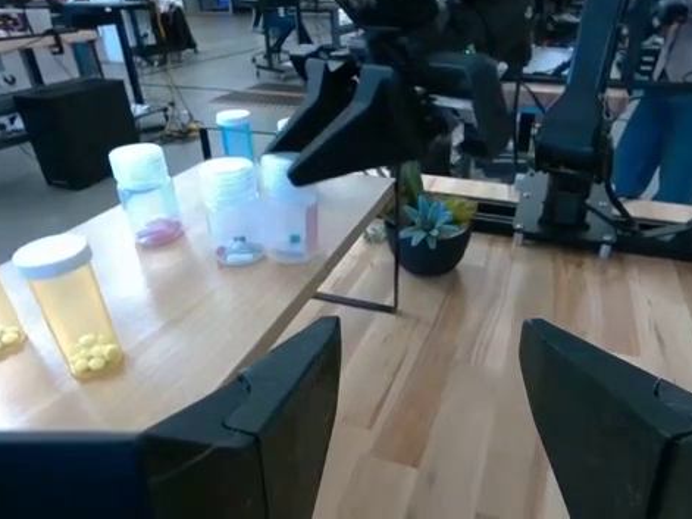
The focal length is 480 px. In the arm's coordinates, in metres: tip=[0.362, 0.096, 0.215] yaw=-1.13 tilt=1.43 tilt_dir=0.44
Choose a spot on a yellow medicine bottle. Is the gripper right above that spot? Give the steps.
Yellow medicine bottle: pixel (52, 260)
Where the gripper would land: below the picture
Offset right in the picture ≈ -0.149 m
Offset up in the picture ≈ 0.078 m
Picture right, in the arm's axes = (cos(yaw), sin(yaw)) = (cos(-1.13), sin(-1.13)) = (0.427, -0.904)
Picture up, in the arm's axes = (-sin(yaw), cos(yaw)) = (0.904, 0.427)
Move = offset right × picture right + offset up × picture up = -0.149 × (0.427, -0.904) + 0.078 × (0.904, 0.427) = (0.007, 0.168) m
New position = tip + move = (0.362, 0.096) + (0.007, 0.168) = (0.369, 0.264) m
Length of the move = √(0.007² + 0.168²) = 0.168 m
Lined up (within 0.02 m)? 0.168 ≥ 0.02, so no
